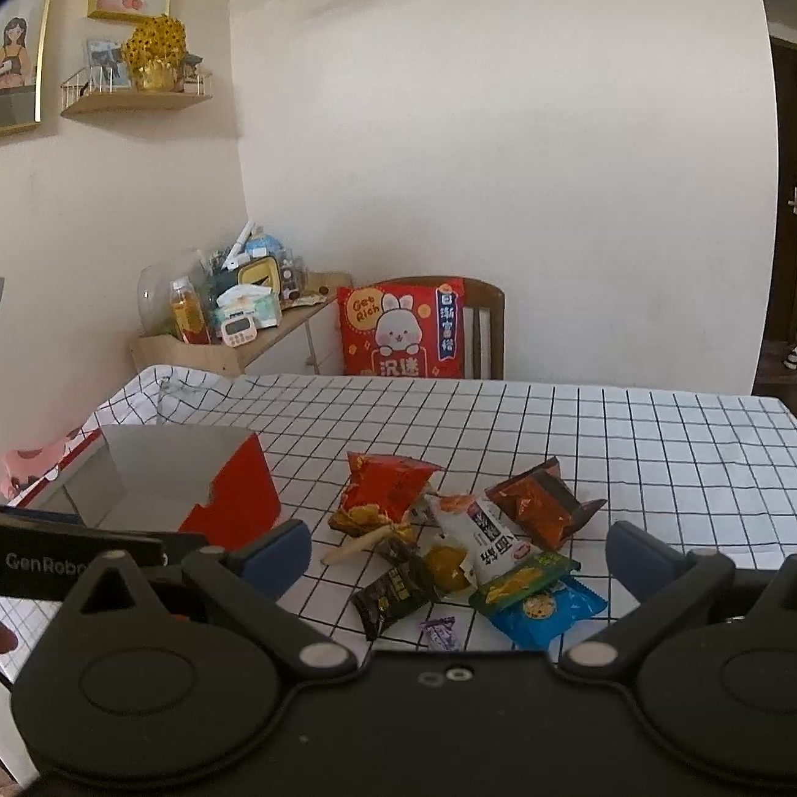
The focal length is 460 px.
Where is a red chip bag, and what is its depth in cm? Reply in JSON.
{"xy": [396, 330], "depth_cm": 121.7}
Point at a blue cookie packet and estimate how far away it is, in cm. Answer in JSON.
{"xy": [553, 610], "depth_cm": 32.0}
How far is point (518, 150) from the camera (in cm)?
106.6
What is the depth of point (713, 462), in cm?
50.8
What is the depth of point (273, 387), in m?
0.779
